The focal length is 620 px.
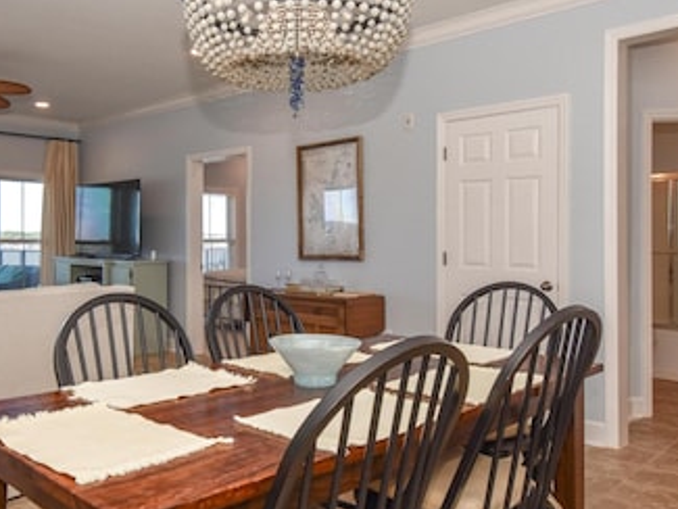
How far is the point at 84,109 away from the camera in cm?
636

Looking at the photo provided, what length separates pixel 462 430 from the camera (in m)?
1.70

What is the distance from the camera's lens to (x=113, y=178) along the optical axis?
6.76 m

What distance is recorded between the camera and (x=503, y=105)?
12.9 ft

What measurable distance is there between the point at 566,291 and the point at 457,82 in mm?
1454

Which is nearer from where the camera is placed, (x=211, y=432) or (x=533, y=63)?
(x=211, y=432)

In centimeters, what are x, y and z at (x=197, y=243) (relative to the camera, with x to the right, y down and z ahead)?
(-142, -12, 599)

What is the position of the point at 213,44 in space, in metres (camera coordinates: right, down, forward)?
(-0.38, -0.62, 1.81)

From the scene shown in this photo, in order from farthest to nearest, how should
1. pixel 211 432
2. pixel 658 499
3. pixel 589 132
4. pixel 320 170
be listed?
pixel 320 170, pixel 589 132, pixel 658 499, pixel 211 432

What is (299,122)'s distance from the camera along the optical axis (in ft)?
16.4

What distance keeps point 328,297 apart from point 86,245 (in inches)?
139

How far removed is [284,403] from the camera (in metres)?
1.65

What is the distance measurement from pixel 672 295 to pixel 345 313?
3.34 m

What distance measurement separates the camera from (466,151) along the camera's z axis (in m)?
4.09

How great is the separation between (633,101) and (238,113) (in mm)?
2967

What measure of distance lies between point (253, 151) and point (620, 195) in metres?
2.88

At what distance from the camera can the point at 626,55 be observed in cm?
377

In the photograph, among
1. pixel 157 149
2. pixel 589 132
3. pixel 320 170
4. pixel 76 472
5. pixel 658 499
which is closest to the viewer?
pixel 76 472

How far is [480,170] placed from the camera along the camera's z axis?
403 cm

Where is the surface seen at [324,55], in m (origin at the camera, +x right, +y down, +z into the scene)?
(-0.06, -0.63, 1.98)

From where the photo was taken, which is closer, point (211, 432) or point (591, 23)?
point (211, 432)

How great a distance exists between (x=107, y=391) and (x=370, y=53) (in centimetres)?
127

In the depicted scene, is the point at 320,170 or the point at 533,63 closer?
the point at 533,63
